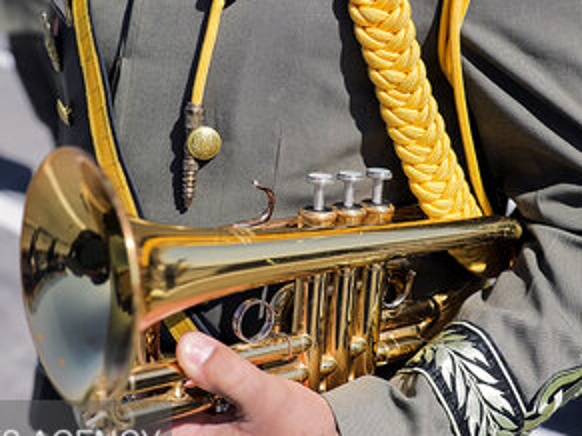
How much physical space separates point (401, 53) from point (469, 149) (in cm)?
15

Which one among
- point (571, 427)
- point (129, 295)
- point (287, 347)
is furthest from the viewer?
point (571, 427)

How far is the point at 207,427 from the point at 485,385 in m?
0.30

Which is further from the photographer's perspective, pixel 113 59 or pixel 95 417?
pixel 113 59

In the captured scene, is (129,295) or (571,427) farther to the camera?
(571,427)

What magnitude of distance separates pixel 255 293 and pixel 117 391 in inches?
11.3

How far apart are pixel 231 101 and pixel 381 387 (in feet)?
1.24

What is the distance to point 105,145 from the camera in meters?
1.11

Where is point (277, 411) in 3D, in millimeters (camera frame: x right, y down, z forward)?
(-13, 191, 855)

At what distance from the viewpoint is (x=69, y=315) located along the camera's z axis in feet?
2.99

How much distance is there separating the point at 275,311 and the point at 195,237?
0.17 metres

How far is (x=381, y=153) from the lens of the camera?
3.42 feet

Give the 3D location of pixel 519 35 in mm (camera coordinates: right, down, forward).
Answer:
(245, -196, 909)

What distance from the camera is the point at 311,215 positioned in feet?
3.16

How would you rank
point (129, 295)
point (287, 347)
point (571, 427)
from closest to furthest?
point (129, 295), point (287, 347), point (571, 427)

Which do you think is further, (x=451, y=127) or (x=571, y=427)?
(x=571, y=427)

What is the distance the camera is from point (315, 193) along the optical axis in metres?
0.99

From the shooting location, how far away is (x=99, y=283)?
88 cm

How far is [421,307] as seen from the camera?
1.08m

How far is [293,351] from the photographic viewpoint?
0.98 meters

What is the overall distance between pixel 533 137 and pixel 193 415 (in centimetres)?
47

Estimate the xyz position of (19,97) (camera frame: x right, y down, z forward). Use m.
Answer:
(-2.17, -0.97, 7.04)

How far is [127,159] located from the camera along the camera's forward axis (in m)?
1.11
